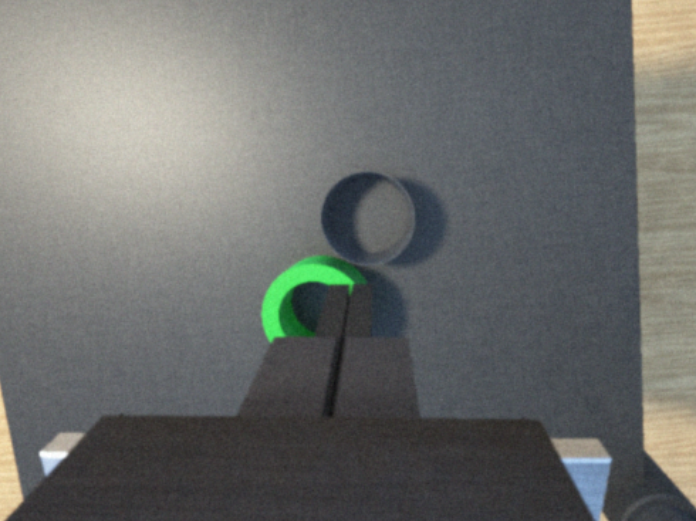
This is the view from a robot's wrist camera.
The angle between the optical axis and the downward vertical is 14°.
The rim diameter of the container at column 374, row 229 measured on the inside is 94 mm.
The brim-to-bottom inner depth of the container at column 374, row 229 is 38 mm.
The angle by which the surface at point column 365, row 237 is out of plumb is 90°.
